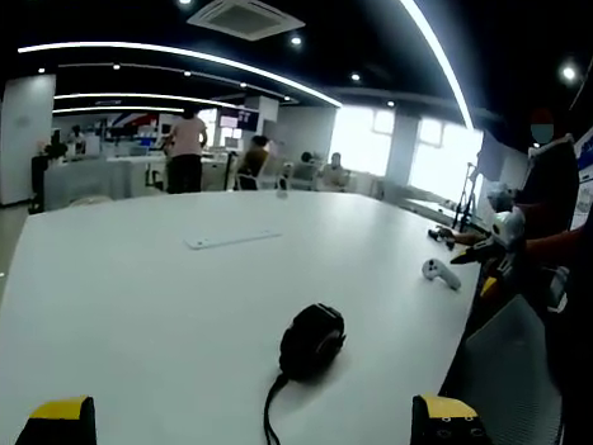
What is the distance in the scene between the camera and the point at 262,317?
1.330 ft

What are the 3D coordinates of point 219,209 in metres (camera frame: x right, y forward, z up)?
(-0.291, 1.000, 0.053)

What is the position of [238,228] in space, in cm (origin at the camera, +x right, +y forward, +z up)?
(-17.7, 81.0, -1.8)

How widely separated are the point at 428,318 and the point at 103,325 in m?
0.597

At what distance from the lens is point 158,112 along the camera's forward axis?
18.760ft

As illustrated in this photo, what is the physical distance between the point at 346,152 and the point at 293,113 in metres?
2.093

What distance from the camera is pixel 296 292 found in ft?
1.666

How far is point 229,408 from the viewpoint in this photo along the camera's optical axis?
0.230 metres

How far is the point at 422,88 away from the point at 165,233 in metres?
5.228

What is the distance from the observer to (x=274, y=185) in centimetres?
366.2

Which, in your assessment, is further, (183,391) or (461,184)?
(461,184)

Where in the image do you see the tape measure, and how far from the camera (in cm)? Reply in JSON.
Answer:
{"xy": [311, 337], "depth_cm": 28.2}

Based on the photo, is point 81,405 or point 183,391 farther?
point 183,391

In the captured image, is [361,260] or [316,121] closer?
[361,260]

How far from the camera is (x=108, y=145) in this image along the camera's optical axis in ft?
14.985

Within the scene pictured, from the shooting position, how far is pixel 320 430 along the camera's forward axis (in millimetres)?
224

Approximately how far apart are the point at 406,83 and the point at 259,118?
2858mm

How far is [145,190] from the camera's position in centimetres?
288.7
